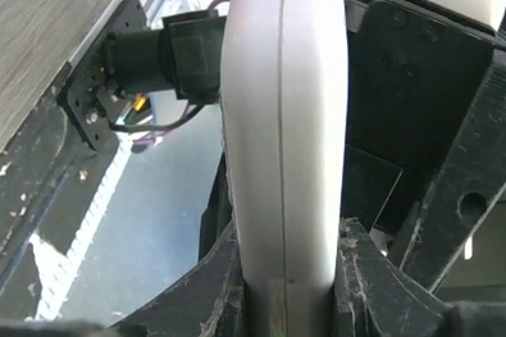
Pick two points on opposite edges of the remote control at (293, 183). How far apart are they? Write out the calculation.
True size ≈ 1.6 cm
Opposite edges: (228, 182), (341, 185)
Size in pixels = √((341 − 228)² + (185 − 182)²) = 113 px
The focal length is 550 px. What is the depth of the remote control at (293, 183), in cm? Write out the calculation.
Depth = focal length × true size ÷ size in pixels = 550 × 1.6 ÷ 113 = 7.8 cm
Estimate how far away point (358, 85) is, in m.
0.175
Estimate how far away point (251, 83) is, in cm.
6.9
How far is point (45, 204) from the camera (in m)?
0.450
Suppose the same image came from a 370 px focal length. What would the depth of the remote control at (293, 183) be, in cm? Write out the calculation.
Depth = focal length × true size ÷ size in pixels = 370 × 1.6 ÷ 113 = 5.2 cm
